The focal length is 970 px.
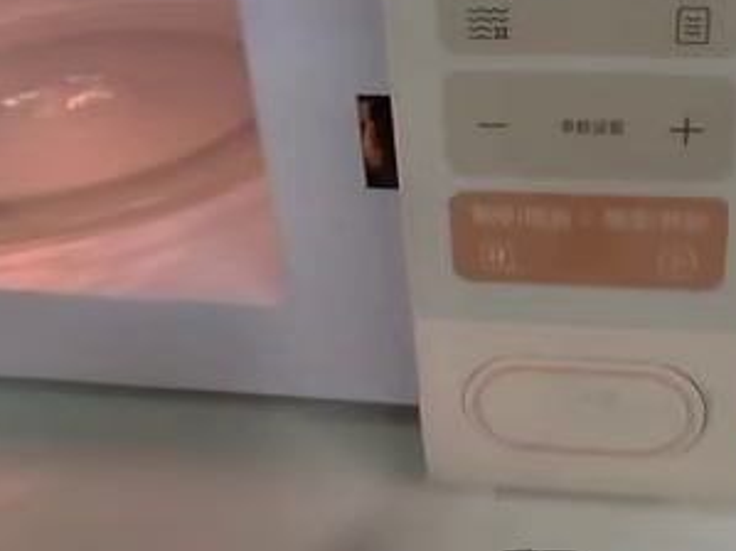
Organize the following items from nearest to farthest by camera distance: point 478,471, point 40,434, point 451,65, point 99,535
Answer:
point 451,65 < point 478,471 < point 99,535 < point 40,434

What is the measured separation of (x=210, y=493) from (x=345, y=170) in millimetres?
110

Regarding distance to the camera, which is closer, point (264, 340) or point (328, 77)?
point (328, 77)

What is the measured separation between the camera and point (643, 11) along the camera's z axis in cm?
17.6

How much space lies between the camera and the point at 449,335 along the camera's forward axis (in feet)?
0.750

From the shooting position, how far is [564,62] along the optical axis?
185 mm

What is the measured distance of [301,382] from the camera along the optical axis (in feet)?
0.929

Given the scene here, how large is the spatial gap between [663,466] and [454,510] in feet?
0.196

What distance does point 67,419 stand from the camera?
313 mm

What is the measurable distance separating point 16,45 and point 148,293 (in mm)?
245

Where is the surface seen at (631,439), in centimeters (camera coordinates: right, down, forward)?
(6.4, 4.0, 23.2)

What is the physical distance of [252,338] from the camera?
279mm

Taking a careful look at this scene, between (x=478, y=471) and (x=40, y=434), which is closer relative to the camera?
(x=478, y=471)

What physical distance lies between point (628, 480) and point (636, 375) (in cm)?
3.4

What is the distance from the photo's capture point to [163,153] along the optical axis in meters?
0.353

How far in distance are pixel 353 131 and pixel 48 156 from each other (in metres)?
0.185

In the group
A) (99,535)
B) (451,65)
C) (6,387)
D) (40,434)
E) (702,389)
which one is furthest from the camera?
(6,387)

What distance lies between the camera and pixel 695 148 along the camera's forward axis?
188mm

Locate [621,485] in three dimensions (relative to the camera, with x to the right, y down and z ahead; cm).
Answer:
(6.4, 5.3, 24.2)

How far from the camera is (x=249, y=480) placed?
0.282 meters

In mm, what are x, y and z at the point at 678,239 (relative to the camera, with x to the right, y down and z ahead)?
(66, -8, 200)

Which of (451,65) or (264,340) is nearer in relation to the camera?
(451,65)
